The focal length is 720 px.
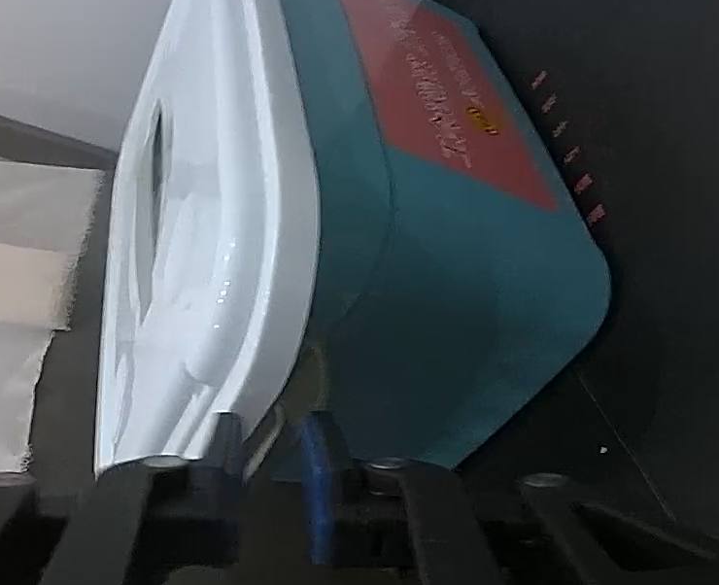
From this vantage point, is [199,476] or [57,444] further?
[57,444]

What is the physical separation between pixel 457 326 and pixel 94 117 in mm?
410

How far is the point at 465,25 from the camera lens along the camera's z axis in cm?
38.8

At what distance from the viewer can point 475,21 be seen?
0.407m

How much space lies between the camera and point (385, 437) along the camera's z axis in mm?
286

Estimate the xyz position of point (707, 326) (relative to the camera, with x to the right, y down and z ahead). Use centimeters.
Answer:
(12.0, 1.2, 23.0)

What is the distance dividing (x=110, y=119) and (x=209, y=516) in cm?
51.2

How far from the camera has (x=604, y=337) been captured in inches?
10.76

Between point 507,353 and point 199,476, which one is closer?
point 199,476

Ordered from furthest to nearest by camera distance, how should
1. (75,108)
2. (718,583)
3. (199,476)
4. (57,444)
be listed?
(75,108) > (57,444) > (199,476) > (718,583)

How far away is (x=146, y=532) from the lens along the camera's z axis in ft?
0.262

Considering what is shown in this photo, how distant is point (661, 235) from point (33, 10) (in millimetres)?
433

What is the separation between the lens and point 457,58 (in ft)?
1.094

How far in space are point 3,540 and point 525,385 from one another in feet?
0.775

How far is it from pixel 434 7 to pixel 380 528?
34.6 cm

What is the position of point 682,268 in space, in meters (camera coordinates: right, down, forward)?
(0.117, -0.008, 0.246)

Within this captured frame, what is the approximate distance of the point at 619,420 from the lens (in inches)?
10.14

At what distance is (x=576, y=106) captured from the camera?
0.314 m

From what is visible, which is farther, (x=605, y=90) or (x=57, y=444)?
(x=57, y=444)

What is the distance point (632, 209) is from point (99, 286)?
31.0 cm

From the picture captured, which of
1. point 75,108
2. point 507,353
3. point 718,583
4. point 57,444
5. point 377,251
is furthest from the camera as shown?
point 75,108

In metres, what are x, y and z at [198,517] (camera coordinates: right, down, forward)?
(-0.020, 0.029, 0.089)

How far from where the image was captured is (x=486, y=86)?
32.7 cm
